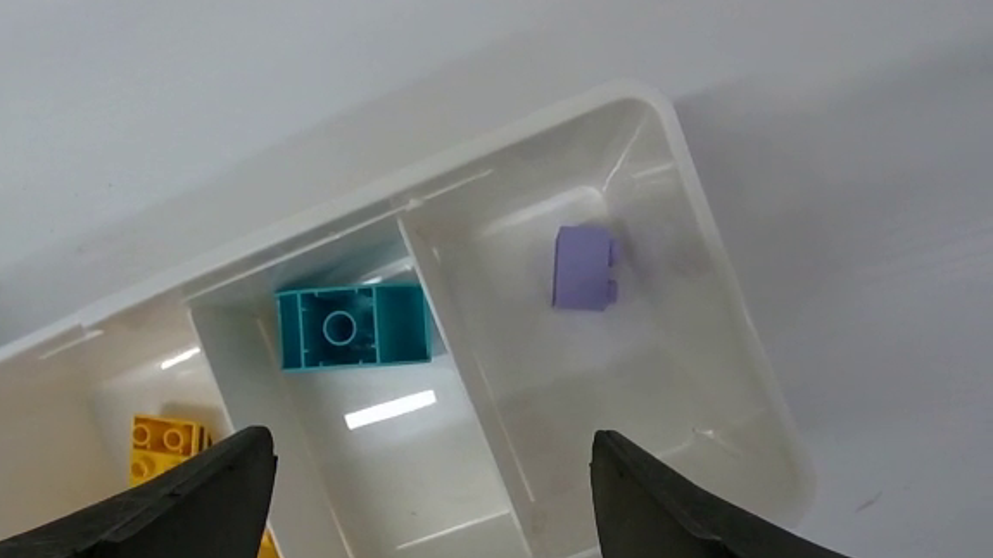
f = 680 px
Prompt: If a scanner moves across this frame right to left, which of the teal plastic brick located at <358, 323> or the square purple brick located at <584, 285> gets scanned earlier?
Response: the square purple brick

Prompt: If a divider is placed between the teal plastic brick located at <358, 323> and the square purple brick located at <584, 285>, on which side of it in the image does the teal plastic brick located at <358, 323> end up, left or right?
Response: left

